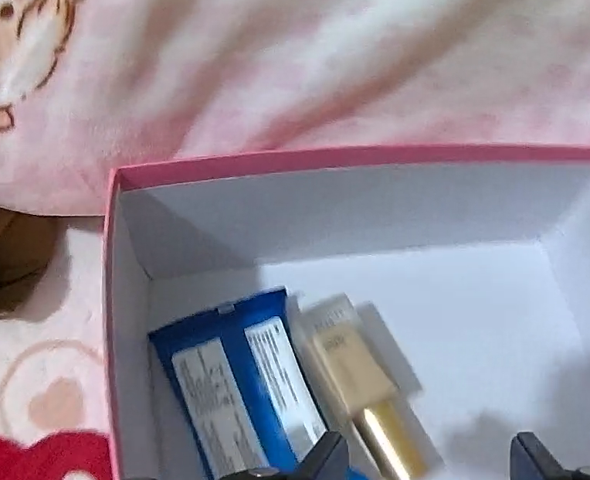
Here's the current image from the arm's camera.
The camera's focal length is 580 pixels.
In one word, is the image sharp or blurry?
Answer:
blurry
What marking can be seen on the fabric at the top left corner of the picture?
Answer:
a brown outlined design
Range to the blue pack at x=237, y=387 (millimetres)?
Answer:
That's 305 millimeters.
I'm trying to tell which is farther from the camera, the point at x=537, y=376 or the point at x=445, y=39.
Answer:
Probably the point at x=537, y=376.
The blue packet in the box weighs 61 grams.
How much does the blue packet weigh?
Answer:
61 grams
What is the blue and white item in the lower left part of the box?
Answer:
a blue packet with white labels
